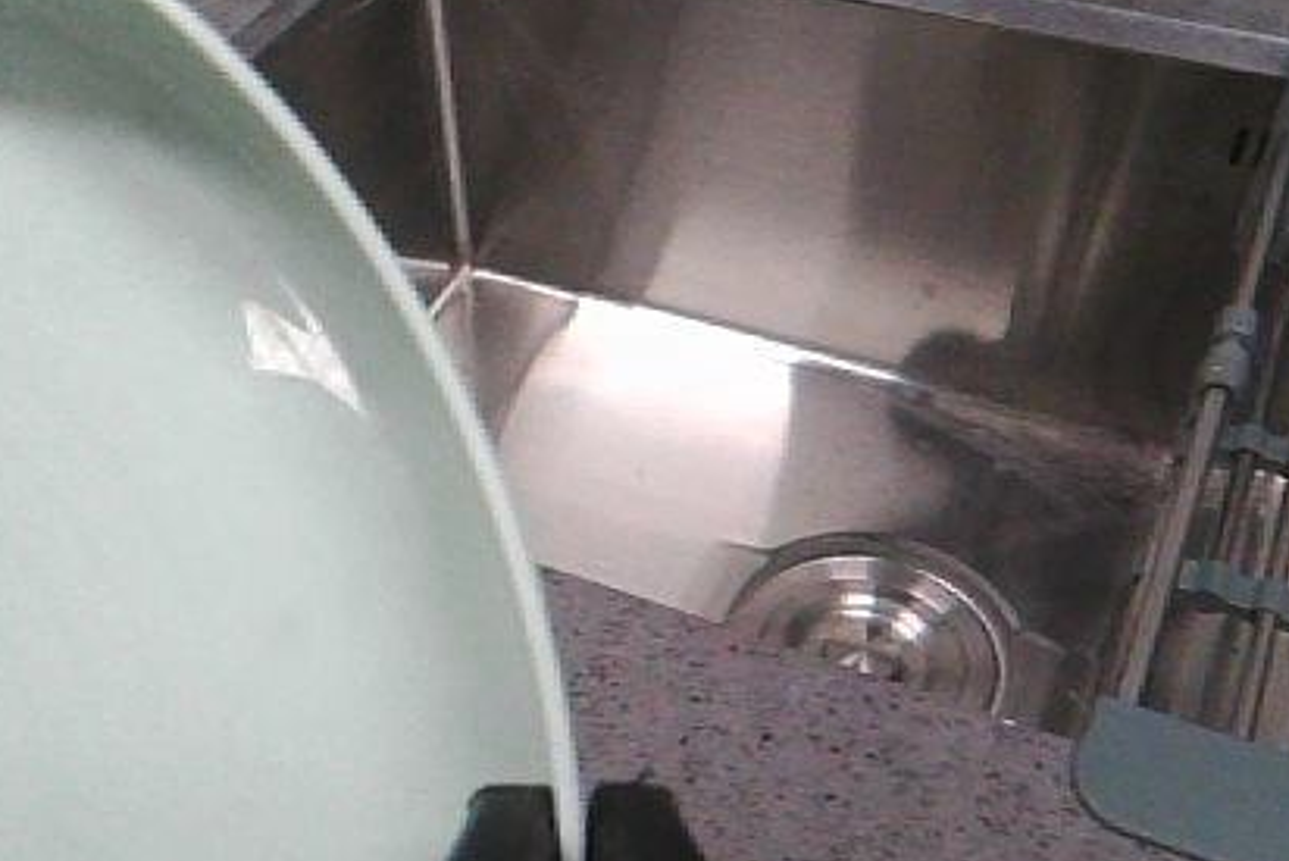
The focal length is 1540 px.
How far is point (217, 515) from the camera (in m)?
0.152
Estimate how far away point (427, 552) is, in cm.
15.1
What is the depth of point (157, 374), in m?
0.153
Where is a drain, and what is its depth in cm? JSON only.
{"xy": [880, 608], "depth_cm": 62.0}
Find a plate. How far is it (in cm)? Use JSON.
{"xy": [67, 652], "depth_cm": 15.2}
